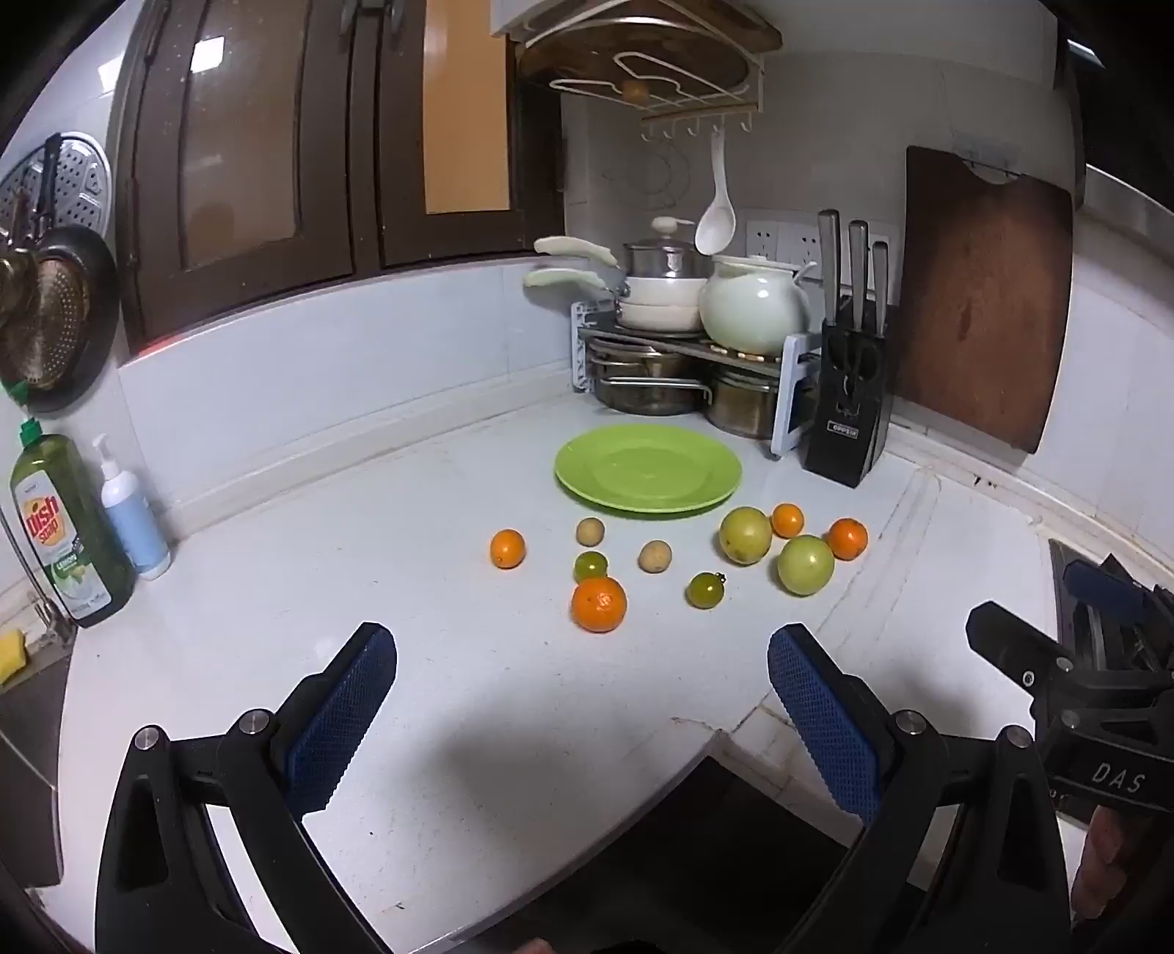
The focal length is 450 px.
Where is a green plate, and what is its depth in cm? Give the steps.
Pixel: (637, 468)
Opposite edges: (555, 462), (741, 474)
Size in pixels = √((741 − 555)² + (474 − 462)²) = 186 px
True size ≈ 21.8 cm
Distance from the camera = focal length × true size ÷ size in pixels = 450 × 21.8 ÷ 186 = 52.7 cm
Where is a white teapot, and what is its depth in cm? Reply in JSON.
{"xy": [752, 299], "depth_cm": 49.7}
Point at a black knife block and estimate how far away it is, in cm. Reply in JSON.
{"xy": [853, 409], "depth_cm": 47.3}
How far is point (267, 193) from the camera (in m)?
0.406
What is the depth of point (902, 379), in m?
0.523
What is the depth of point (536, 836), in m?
0.195
